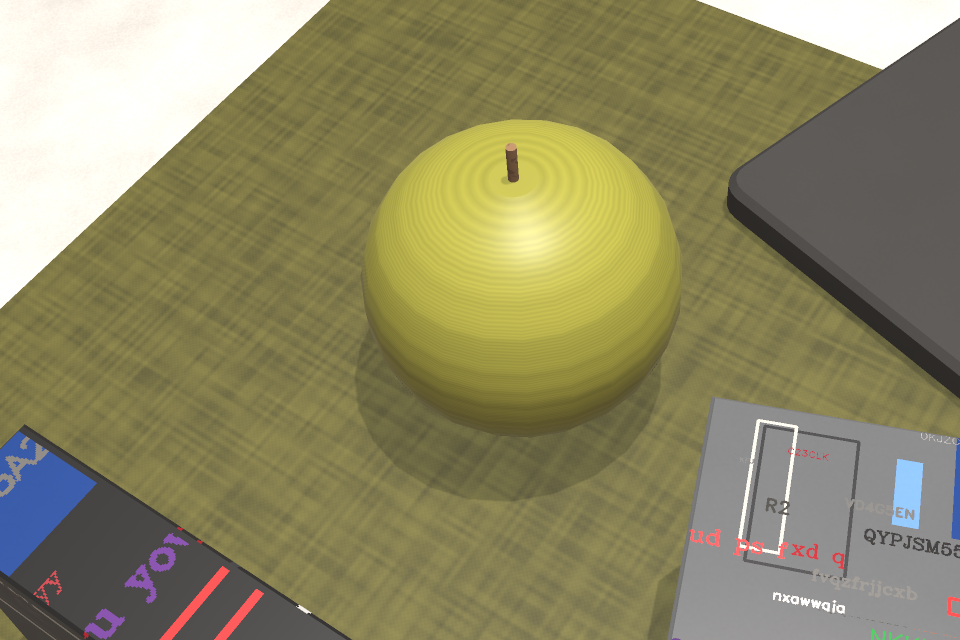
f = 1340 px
> What depth does the camera see the spot at pixel [721, 582] at? Tell me briefly.
About 0.242 m.
> i need the depth for the spot at pixel [847, 616]
Answer in a sentence.
The camera is 0.236 m from the spot at pixel [847, 616].
> Depth comparison between the spot at pixel [707, 597] and the spot at pixel [719, 244]: which is farther? Answer in a sentence.
The spot at pixel [719, 244] is deeper.
> How far away from the viewer does the spot at pixel [281, 555] sit? Tell me briefly.
Close to 0.331 m.
> Say whether the spot at pixel [378, 416] is located less than 0.5 m from the camera that shot this. Answer yes or no.
yes
> depth from camera for the spot at pixel [214, 618]
Answer in a sentence.
I'd estimate 0.243 m.
